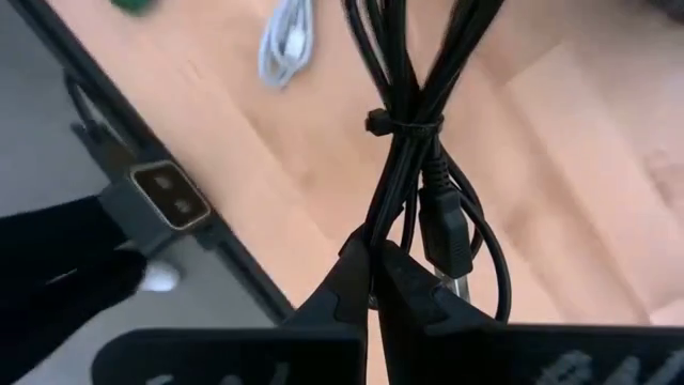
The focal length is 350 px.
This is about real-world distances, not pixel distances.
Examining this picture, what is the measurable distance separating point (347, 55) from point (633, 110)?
0.588 ft

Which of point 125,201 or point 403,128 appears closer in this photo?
point 403,128

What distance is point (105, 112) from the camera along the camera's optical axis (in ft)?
0.76

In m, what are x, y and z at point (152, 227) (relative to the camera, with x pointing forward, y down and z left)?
(0.188, 0.017, 0.100)

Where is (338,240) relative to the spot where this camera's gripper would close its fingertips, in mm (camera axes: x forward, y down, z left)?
(131, 12, 10)

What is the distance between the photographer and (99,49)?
225mm

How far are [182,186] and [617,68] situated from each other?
27.6cm

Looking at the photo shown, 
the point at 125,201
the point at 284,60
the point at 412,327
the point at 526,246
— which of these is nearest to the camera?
the point at 412,327

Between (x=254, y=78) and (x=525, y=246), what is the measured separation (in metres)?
0.21

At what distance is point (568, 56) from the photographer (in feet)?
0.69

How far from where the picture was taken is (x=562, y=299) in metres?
0.24

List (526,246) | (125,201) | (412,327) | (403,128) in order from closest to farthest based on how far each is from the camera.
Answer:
(412,327), (403,128), (125,201), (526,246)

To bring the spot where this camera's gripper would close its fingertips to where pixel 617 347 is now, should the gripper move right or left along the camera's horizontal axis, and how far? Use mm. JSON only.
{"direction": "right", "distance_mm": 19}

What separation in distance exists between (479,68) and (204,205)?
0.19 meters

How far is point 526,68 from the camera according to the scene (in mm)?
213

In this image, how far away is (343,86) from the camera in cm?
22.1

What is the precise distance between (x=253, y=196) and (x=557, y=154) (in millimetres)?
199

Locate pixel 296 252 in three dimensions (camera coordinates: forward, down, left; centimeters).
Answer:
(24.3, 4.0, 2.9)

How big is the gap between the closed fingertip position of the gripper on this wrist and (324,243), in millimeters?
134

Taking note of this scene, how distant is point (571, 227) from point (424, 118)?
0.19 meters

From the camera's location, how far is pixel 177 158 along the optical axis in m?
0.24

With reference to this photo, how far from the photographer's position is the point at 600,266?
23.4 centimetres

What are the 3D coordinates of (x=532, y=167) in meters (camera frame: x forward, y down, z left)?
(0.224, -0.018, -0.125)

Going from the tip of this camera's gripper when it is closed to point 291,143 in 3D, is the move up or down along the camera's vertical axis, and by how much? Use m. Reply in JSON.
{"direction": "up", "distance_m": 0.052}

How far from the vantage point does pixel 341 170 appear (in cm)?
23.1

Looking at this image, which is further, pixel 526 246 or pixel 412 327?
pixel 526 246

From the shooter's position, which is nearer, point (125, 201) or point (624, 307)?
point (125, 201)
